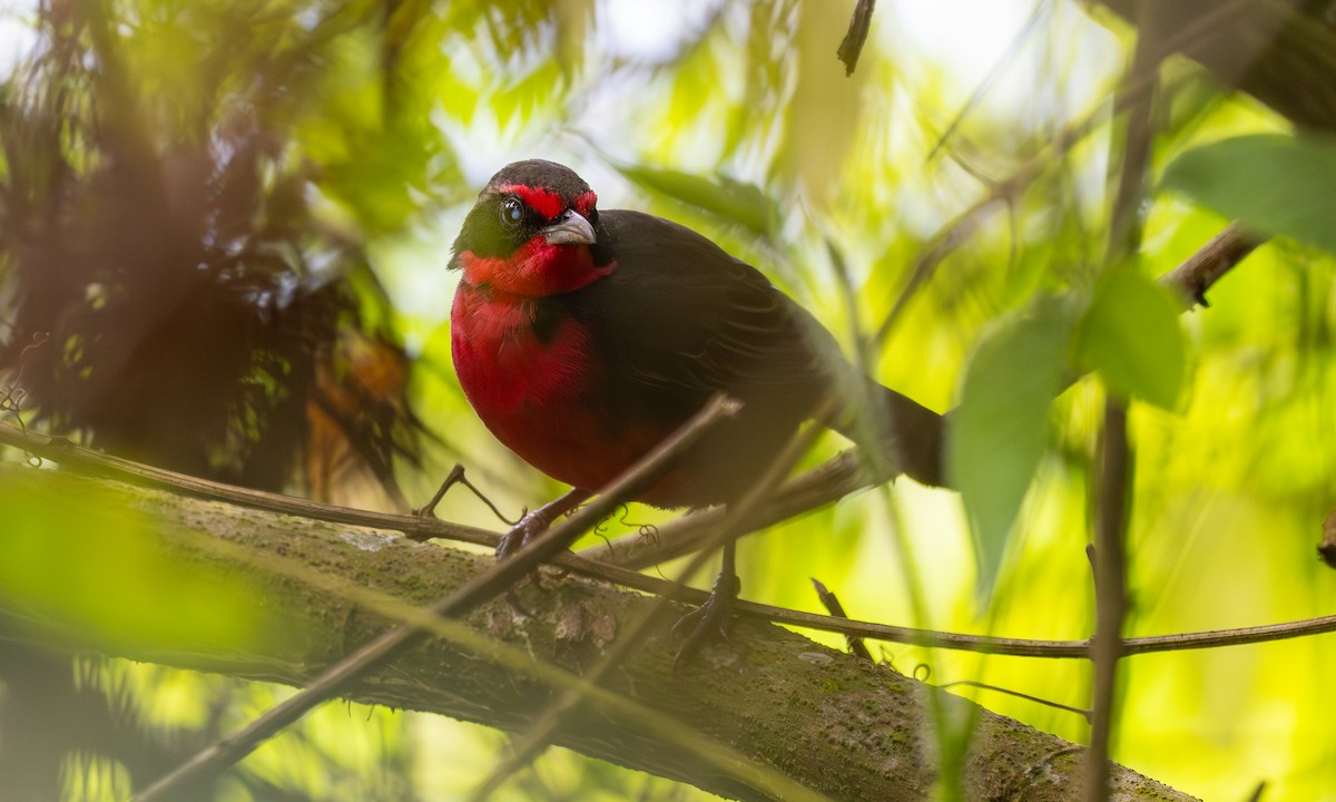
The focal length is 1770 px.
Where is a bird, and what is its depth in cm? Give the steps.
Location: (646, 352)
Edge pixels: (449, 263), (942, 480)
Span in pixels = √((942 − 449)² + (480 − 263)²) = 539 px
Actual span ≈ 15.5 cm
Distance from the camera = focal length × actual span ÷ span in pixels = 1770 × 15.5 ÷ 539 = 50.9 cm
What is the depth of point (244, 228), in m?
0.463
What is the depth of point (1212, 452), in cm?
45.5
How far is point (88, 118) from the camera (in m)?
0.452
